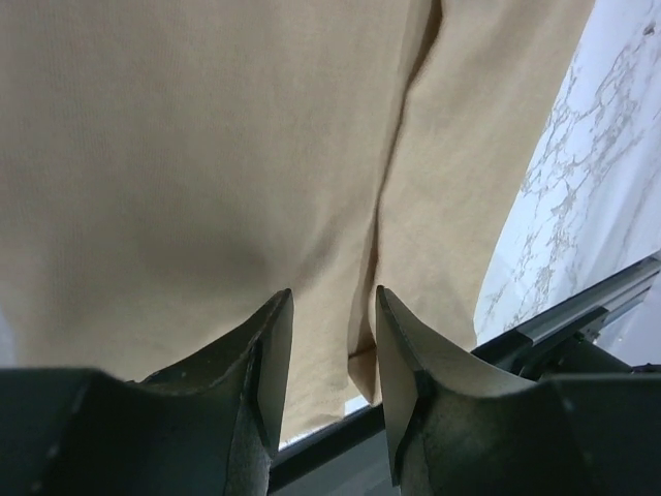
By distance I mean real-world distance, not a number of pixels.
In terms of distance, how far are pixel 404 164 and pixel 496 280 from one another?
14.7 cm

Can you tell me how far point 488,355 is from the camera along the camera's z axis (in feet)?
1.12

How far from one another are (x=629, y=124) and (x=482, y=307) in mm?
171

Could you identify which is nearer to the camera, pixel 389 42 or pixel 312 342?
pixel 389 42

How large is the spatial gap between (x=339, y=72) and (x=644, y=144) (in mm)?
321

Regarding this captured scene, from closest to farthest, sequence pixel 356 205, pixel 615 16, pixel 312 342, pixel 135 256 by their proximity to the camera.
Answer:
pixel 135 256 → pixel 356 205 → pixel 312 342 → pixel 615 16

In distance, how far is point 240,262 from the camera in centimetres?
14.3

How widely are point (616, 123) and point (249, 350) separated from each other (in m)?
0.30

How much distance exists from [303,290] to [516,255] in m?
0.18

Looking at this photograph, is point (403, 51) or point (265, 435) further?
point (403, 51)

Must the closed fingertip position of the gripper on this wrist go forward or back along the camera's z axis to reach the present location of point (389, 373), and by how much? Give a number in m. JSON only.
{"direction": "back", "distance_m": 0.042}

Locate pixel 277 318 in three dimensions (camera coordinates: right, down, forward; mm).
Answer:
(-17, 19, 114)

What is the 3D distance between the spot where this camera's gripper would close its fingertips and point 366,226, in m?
0.04

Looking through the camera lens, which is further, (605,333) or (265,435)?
(605,333)

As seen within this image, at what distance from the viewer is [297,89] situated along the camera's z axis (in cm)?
12.6

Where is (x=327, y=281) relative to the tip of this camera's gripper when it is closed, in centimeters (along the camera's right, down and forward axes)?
(-0.2, -0.5, 2.6)

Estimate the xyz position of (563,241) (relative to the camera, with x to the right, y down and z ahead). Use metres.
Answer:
(0.180, -0.007, 0.319)

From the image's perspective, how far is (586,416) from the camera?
0.03 m

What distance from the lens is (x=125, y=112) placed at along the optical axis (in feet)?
0.33

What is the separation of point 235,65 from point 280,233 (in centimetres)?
5.8

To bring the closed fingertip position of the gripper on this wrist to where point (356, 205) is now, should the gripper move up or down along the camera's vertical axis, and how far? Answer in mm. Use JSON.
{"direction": "up", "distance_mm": 37}

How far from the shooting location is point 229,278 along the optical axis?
5.65 inches

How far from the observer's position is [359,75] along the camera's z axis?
0.14 m

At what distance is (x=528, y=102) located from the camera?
0.19 metres

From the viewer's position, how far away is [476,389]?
0.06 m

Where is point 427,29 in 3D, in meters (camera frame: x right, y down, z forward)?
(0.033, -0.080, 0.146)

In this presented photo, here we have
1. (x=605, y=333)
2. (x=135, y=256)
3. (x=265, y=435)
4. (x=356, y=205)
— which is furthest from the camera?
(x=605, y=333)
